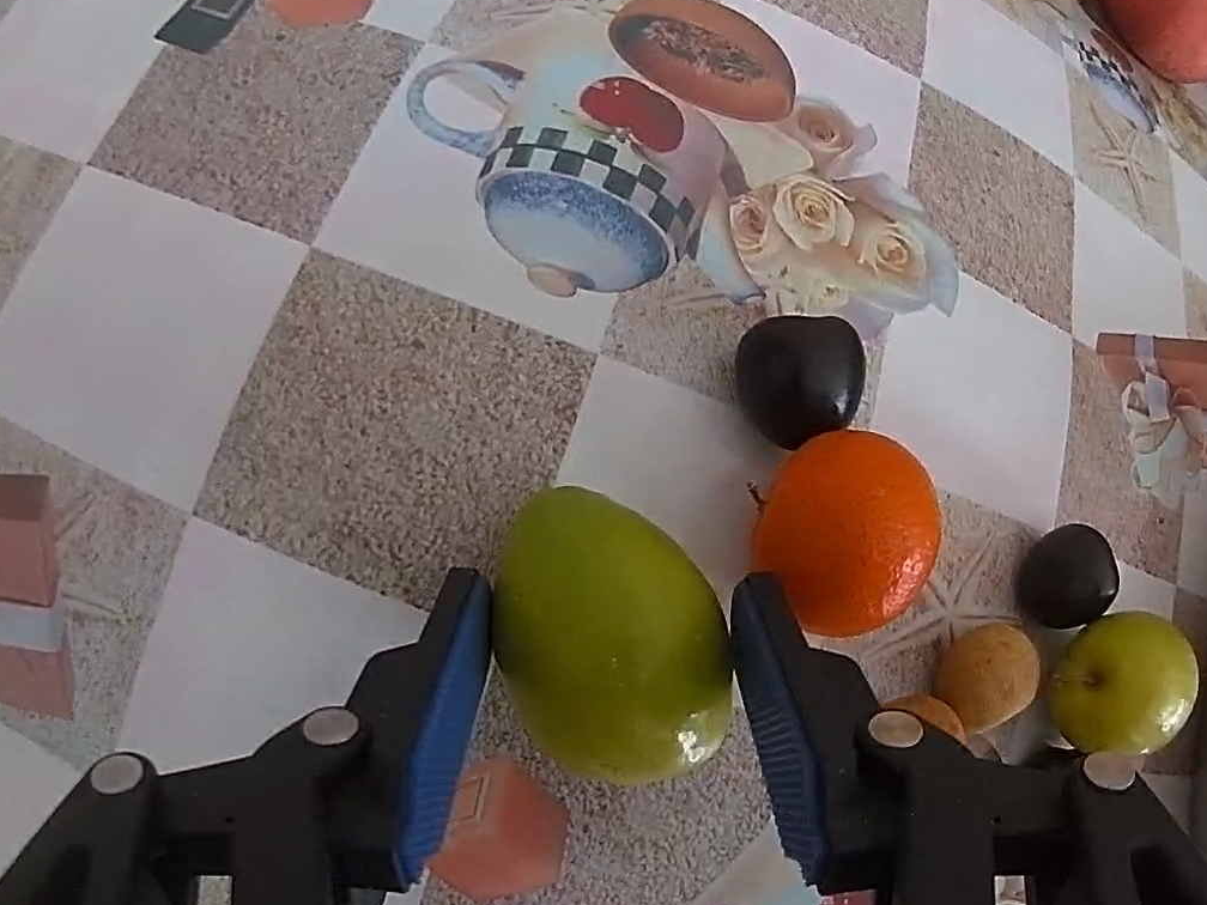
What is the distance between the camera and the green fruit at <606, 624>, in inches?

About 4.2 in

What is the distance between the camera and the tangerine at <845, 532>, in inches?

About 4.7 in

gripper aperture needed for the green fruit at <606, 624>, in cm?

About 3.7 cm

